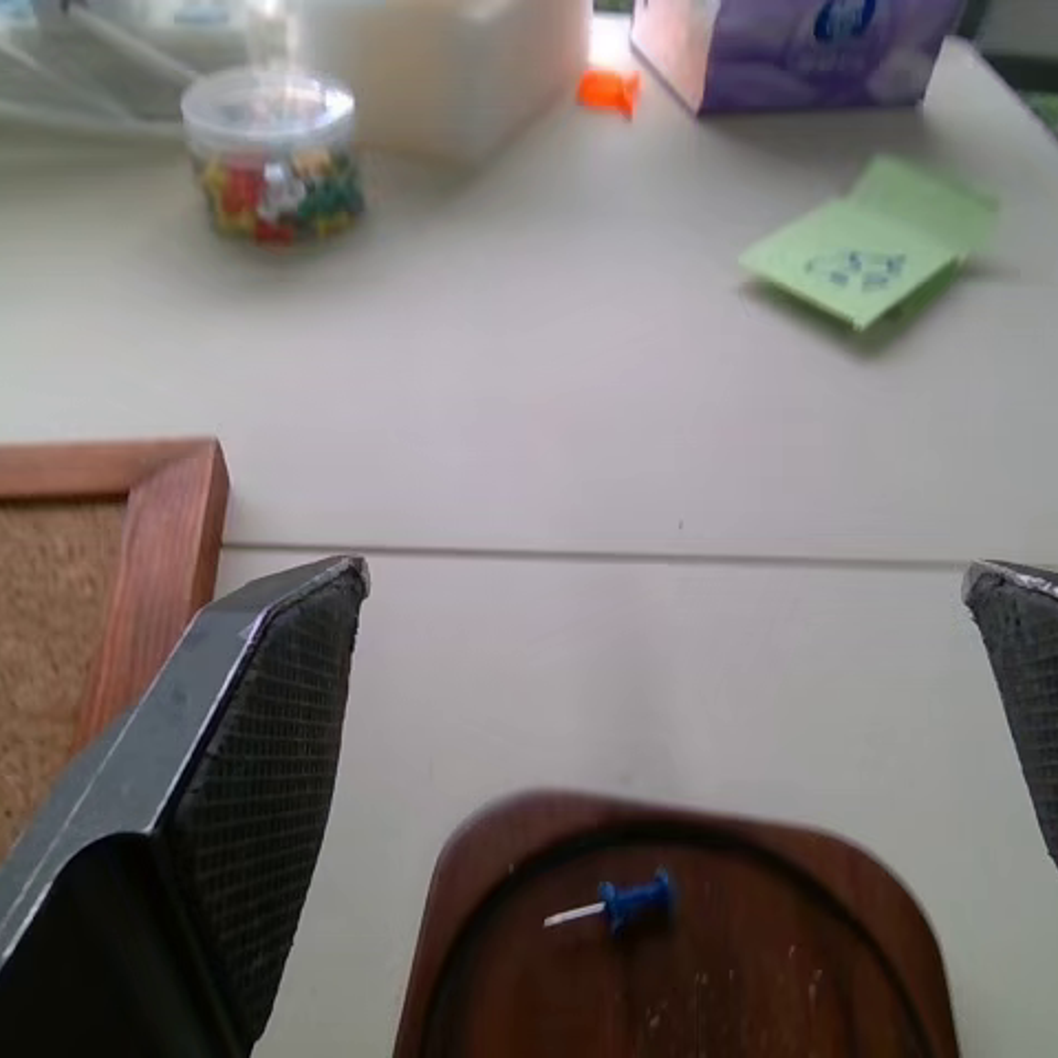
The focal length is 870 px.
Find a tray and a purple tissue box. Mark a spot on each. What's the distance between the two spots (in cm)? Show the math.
Tray: pixel (682, 937), depth ≈ 15.0 cm
Purple tissue box: pixel (792, 45), depth ≈ 40.0 cm
Offset across the image ≈ 31.3 cm
Depth offset = 40.0 - 15.0 = 25.0 cm
Distance = √(offset across the image² + depth offset²) = √(31.3² + 25.0²) = 40.1 cm
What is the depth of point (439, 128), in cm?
35.4
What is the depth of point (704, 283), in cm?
30.8
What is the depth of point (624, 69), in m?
0.45
